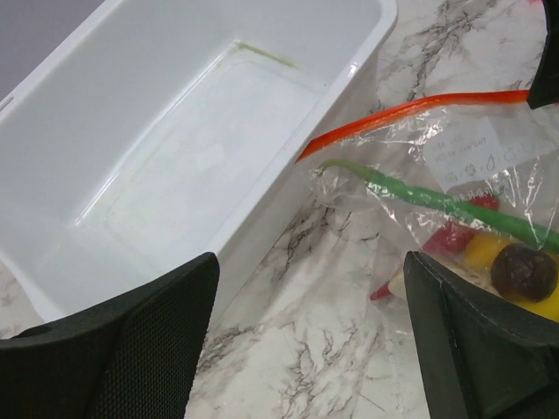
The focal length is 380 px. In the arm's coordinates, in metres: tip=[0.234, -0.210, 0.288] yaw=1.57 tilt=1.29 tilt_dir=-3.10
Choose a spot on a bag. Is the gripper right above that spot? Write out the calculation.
Bag: pixel (516, 165)
Spot straight below the gripper: (362, 333)
Error right in the image ≈ 0.151 m
Error up in the image ≈ 0.130 m
Image right, in the arm's axes = (cos(yaw), sin(yaw)) = (cos(1.57), sin(1.57)) = (0.001, 1.000)
Image up, in the arm's axes = (-sin(yaw), cos(yaw)) = (-1.000, 0.001)
Move = error right * image right + error up * image up = 0.151 * (0.001, 1.000) + 0.130 * (-1.000, 0.001) = (-0.130, 0.151) m
Target = tip + move = (0.234, -0.210) + (-0.130, 0.151) = (0.104, -0.059) m
Length of the move = sqrt((-0.130)^2 + 0.151^2) = 0.199 m
Lined up (within 0.02 m)? 0.199 >= 0.02, so no
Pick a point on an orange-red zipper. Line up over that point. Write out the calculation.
Orange-red zipper: pixel (411, 110)
Spot straight below the gripper: (362, 333)
Error right in the image ≈ 0.063 m
Error up in the image ≈ 0.185 m
Image right, in the arm's axes = (cos(yaw), sin(yaw)) = (cos(1.57), sin(1.57)) = (0.001, 1.000)
Image up, in the arm's axes = (-sin(yaw), cos(yaw)) = (-1.000, 0.001)
Move = error right * image right + error up * image up = 0.063 * (0.001, 1.000) + 0.185 * (-1.000, 0.001) = (-0.185, 0.063) m
Target = tip + move = (0.234, -0.210) + (-0.185, 0.063) = (0.049, -0.147) m
Length of the move = sqrt((-0.185)^2 + 0.063^2) = 0.195 m
Already lined up (within 0.02 m)? 0.195 >= 0.02, so no
